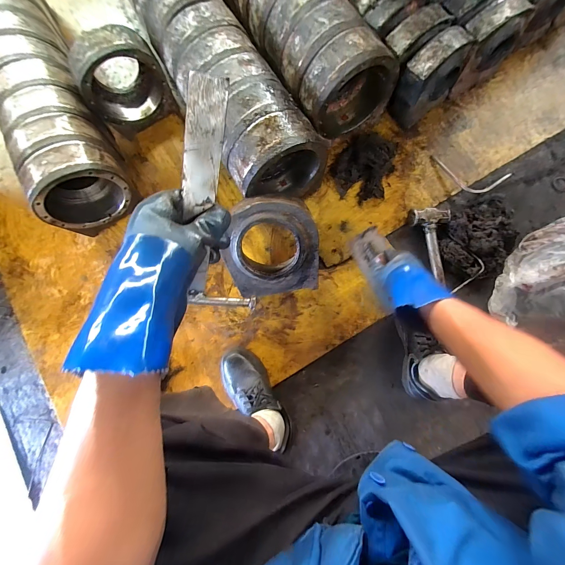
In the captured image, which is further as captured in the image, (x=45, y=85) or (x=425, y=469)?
(x=45, y=85)

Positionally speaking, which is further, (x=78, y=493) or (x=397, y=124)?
(x=397, y=124)

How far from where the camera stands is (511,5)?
62.4cm

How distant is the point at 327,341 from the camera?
72.9cm

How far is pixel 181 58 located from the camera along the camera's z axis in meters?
0.66

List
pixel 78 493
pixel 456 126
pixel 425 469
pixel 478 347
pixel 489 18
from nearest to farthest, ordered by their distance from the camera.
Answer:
1. pixel 78 493
2. pixel 478 347
3. pixel 425 469
4. pixel 489 18
5. pixel 456 126

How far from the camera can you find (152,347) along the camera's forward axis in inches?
8.18

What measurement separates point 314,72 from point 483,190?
526mm

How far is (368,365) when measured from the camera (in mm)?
715

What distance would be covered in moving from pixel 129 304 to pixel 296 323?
1.870ft

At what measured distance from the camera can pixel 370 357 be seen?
715 millimetres

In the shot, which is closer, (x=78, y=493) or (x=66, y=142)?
(x=78, y=493)

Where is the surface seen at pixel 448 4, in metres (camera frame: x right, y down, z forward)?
(0.393, -0.659, 0.663)

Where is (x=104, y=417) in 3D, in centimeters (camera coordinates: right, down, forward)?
(-13.8, 10.4, 21.6)

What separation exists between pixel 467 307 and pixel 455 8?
75.4 centimetres

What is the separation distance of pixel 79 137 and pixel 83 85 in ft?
0.45

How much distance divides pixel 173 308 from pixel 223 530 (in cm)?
26.4

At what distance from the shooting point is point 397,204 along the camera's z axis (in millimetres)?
775

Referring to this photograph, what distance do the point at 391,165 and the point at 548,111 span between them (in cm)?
45.5

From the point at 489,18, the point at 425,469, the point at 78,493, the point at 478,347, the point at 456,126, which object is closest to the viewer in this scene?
the point at 78,493

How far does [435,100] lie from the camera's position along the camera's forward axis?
2.512ft

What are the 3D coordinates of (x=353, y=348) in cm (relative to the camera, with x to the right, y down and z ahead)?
(18.4, 17.2, 72.4)

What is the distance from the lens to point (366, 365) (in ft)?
2.35
